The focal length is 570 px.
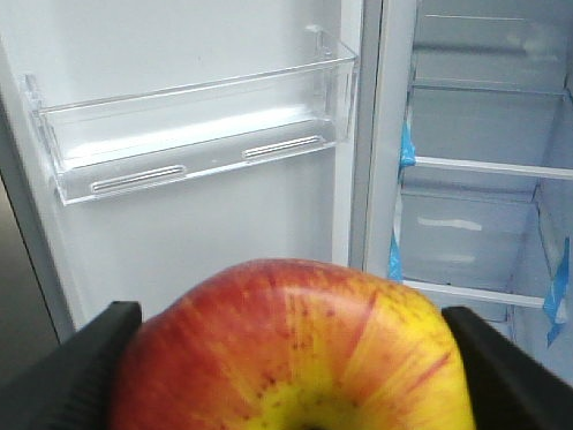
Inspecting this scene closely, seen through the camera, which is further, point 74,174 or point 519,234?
point 519,234

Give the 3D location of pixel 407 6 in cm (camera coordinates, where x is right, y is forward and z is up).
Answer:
(13.3, 62.6, 22.9)

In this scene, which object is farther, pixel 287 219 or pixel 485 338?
pixel 287 219

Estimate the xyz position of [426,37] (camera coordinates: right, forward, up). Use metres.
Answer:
(0.273, 1.119, 0.349)

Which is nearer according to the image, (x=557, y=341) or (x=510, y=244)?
(x=557, y=341)

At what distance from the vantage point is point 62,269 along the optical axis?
1.821 ft

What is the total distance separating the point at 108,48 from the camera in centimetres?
49.5

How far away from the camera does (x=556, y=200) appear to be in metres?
1.089

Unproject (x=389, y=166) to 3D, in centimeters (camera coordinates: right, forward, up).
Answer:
(13.8, 77.1, 6.5)

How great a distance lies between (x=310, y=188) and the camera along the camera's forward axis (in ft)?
2.163

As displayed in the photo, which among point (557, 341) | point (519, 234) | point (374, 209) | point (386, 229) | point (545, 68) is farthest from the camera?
point (519, 234)

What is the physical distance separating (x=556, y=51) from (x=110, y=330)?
1.167 m

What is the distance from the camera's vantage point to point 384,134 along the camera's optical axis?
0.703 metres

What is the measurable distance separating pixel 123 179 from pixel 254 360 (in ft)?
1.403

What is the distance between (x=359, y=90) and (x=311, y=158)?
90 millimetres

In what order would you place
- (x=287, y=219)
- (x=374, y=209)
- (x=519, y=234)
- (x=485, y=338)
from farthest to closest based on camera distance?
1. (x=519, y=234)
2. (x=374, y=209)
3. (x=287, y=219)
4. (x=485, y=338)

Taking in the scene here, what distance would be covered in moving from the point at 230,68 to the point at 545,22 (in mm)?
777

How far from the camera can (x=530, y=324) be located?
1175mm

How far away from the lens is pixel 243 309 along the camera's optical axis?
0.314 feet

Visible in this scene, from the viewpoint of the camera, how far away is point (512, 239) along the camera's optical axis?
130.9cm

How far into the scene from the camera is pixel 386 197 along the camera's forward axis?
793 mm

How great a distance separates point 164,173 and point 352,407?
0.431 meters

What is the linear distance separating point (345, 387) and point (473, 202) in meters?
1.254
